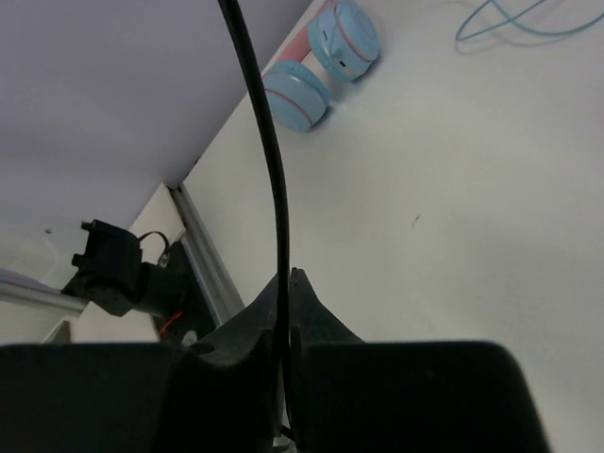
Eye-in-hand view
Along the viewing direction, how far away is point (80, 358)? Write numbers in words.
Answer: three centimetres
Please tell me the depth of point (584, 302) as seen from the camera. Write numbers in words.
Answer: twenty-one centimetres
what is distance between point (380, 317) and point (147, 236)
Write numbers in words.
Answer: fifty centimetres
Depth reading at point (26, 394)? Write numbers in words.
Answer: three centimetres
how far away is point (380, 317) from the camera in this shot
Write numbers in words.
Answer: twenty-nine centimetres
